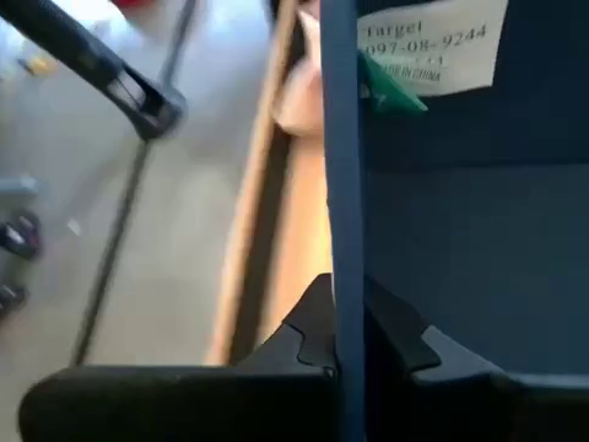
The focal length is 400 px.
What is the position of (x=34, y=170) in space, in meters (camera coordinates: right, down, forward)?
(-1.342, -0.263, 2.045)

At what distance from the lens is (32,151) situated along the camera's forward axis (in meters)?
2.121

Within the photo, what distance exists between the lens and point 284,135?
13.98 inches

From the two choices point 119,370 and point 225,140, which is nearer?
point 119,370

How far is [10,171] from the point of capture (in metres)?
2.140

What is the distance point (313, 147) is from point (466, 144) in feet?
0.568

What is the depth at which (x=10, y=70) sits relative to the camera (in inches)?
103.49

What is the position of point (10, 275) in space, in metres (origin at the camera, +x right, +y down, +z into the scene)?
(-1.286, 0.248, 1.783)

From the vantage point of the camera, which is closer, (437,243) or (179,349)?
(437,243)

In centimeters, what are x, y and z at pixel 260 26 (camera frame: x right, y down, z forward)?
(-14.6, -84.2, 172.2)

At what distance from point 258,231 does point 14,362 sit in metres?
1.714

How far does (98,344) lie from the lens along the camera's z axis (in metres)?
1.416

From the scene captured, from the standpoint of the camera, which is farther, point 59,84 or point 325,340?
point 59,84

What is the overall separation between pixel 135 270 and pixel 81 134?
926 mm

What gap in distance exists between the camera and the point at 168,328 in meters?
1.318

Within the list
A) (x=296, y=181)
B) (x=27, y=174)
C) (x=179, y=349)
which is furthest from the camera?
(x=27, y=174)

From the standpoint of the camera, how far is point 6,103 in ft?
8.125

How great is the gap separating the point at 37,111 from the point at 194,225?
1523 millimetres

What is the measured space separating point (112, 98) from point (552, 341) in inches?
67.61

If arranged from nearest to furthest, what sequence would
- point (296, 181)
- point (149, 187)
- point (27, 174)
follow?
point (296, 181) → point (149, 187) → point (27, 174)

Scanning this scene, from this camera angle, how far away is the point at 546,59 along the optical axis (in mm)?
166

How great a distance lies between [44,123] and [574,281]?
8.420 feet

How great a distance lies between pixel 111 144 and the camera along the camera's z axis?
1850 millimetres
